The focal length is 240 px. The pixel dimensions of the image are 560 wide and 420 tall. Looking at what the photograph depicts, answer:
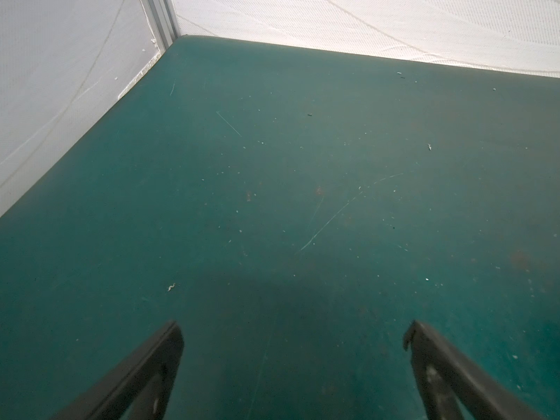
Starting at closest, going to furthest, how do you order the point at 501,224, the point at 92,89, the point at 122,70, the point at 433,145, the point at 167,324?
1. the point at 167,324
2. the point at 501,224
3. the point at 433,145
4. the point at 92,89
5. the point at 122,70

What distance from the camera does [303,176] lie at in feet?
0.685

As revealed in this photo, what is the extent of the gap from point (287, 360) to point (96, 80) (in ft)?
1.252

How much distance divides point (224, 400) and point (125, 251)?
0.115 meters

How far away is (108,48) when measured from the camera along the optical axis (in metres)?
0.327

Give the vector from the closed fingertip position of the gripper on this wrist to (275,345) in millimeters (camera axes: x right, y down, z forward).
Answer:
(-9, 26, 44)

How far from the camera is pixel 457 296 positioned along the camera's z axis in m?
0.150

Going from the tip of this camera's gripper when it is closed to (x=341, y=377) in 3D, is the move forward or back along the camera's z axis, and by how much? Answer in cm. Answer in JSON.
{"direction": "forward", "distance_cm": 3.4}

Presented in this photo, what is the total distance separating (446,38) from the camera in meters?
0.303

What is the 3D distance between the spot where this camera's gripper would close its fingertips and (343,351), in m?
0.058

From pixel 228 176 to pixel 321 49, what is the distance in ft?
0.873

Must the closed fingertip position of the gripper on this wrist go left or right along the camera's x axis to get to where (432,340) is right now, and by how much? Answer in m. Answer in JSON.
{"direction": "right", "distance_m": 0.047}

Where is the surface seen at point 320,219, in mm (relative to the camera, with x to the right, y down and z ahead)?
(32, 7, 184)

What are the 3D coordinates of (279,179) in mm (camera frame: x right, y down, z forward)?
(0, -26, 208)

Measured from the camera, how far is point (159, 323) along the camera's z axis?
14.9 centimetres

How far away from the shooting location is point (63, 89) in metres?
0.281

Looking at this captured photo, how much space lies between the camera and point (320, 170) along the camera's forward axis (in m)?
0.212

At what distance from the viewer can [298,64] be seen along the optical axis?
0.322m

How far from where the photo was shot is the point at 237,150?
0.754 feet

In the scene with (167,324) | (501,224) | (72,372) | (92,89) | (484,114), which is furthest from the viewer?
(92,89)

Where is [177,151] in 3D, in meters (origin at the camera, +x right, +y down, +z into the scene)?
(-0.098, -0.054, 0.231)

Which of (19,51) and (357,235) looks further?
(19,51)

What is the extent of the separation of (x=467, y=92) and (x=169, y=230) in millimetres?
367

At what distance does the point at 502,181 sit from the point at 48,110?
0.464 meters

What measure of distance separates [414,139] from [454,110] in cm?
8.2

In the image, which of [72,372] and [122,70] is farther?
[122,70]
